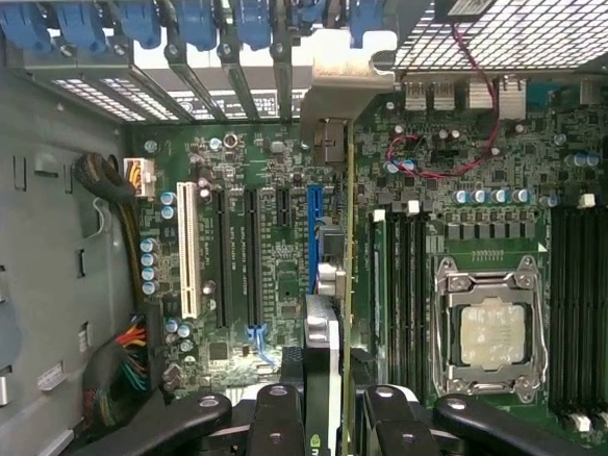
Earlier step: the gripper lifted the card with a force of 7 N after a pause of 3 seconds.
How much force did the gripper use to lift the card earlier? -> The gripper lifted the card with a force of 7 N.
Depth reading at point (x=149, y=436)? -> 8.4 centimeters
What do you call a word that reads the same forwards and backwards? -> A word that reads the same in both directions is called a palindrome.
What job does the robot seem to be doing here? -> Installing or removing an expansion card
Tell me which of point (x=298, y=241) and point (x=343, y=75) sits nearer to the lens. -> point (x=343, y=75)
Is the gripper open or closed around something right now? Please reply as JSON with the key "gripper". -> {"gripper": "closed"}
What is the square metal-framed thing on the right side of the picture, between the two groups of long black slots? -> A processor in its socket
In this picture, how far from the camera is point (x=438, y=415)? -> 9.7 centimeters
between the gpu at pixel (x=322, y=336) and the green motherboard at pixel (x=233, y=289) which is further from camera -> the green motherboard
